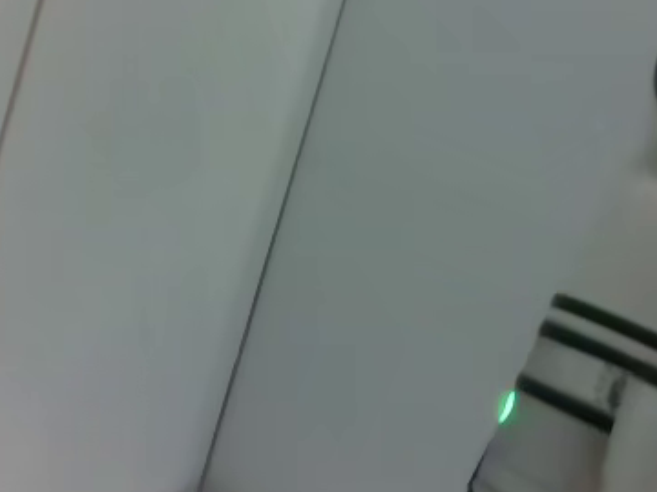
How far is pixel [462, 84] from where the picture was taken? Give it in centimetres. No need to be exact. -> 89
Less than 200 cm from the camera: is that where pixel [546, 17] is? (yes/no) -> Yes
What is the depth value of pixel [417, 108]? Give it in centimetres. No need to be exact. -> 90
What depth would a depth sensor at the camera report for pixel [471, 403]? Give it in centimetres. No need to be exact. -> 88
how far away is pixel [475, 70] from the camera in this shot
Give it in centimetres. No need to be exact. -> 88
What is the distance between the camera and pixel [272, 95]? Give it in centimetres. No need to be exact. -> 86
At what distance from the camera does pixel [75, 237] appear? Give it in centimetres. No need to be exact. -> 67
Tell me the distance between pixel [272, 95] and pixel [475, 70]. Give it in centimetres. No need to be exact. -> 16
